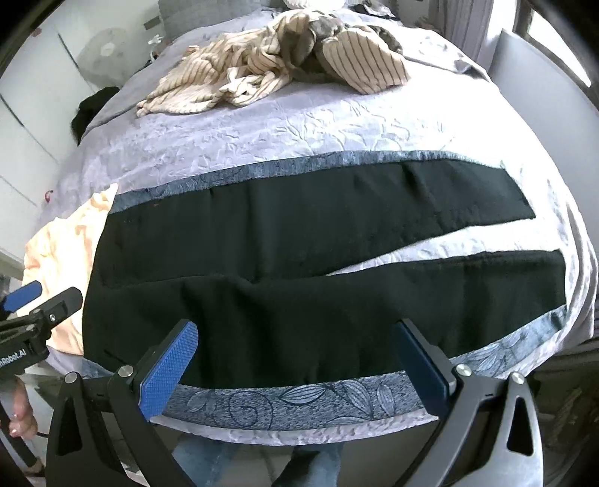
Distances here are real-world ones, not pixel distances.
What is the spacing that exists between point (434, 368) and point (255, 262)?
0.765 feet

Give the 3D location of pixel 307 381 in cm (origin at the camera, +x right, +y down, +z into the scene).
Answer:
(1.3, 12.9, 21.0)

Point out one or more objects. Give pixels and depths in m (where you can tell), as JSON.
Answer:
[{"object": "lilac bedspread", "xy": [262, 127], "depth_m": 0.376}, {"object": "blue floral cloth", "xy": [300, 405], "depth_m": 0.202}, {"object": "peach garment", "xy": [55, 255]}]

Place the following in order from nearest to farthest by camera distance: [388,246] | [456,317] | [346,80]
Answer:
[456,317]
[388,246]
[346,80]

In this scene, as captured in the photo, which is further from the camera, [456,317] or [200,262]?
[200,262]

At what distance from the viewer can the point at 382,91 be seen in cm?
40.2

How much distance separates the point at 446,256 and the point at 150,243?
399 millimetres

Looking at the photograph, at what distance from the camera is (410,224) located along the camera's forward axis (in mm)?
266

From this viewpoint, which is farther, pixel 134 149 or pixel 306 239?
pixel 134 149

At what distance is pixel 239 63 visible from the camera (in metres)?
0.436

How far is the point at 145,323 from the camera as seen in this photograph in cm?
24.4

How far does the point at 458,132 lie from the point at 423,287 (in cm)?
36.3

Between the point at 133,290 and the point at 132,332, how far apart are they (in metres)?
0.058

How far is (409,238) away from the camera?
0.257 meters

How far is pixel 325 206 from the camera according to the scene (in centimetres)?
29.8

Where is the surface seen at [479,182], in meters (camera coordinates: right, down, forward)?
(0.308, -0.121, 0.280)

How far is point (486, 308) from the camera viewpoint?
0.195 metres

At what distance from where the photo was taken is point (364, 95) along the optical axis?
39.6 centimetres
